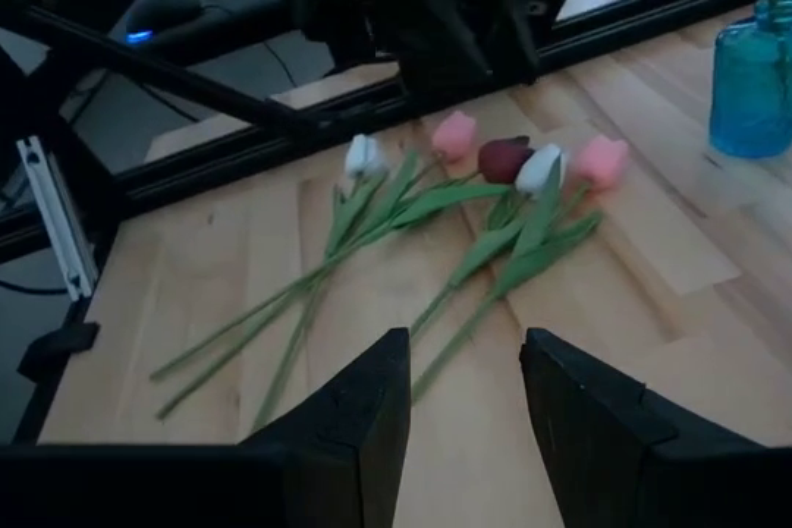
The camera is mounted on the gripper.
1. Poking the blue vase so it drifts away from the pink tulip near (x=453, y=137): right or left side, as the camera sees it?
left
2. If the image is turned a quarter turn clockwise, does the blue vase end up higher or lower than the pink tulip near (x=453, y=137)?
lower
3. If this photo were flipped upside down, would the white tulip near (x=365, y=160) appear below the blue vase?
no
